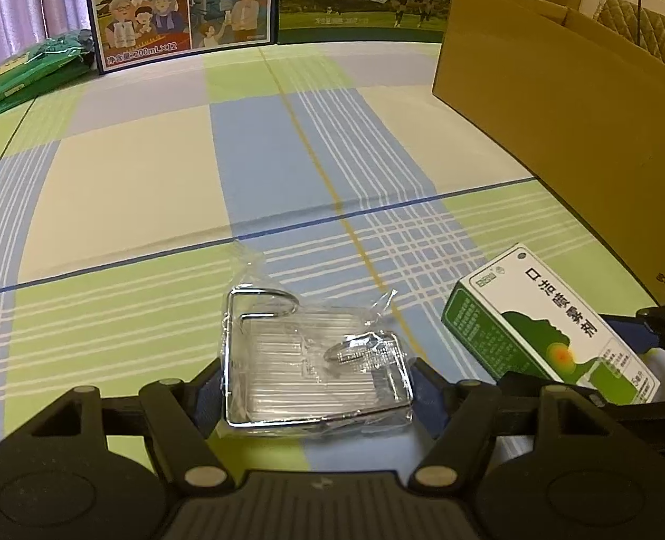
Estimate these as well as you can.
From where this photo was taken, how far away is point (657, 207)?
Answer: approx. 20.1 centimeters
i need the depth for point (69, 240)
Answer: approx. 21.5 centimeters
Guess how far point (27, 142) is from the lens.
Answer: approx. 28.2 centimeters
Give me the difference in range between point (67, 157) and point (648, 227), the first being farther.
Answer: approx. 5.6 centimeters
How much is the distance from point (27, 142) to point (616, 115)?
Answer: approx. 49.8 centimeters
